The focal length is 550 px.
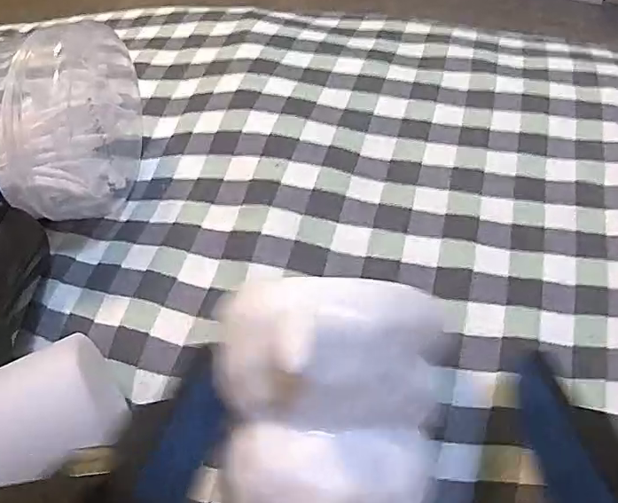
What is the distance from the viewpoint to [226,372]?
0.107 metres

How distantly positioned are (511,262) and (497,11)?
1195mm

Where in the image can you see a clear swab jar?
(19, 140)

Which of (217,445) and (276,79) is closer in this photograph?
(217,445)

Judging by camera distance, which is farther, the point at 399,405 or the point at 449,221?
the point at 449,221

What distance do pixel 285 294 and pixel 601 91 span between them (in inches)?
5.85

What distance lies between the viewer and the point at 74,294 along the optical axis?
15.7 cm

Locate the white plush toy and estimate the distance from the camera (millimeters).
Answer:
[329,434], 98 millimeters

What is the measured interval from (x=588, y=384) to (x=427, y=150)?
0.294ft

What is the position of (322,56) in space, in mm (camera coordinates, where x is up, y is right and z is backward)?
(75, 4, -204)

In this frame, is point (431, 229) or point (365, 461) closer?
point (365, 461)

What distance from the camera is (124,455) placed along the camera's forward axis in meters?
0.080

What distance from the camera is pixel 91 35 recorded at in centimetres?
14.7

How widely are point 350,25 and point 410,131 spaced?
7.4 cm

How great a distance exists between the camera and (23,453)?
0.106 metres

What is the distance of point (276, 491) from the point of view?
0.091m

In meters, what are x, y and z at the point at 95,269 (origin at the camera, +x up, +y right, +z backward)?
(-0.006, -0.066, -0.161)

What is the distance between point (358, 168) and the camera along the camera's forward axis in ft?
0.561

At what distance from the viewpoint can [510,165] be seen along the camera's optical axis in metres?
0.165
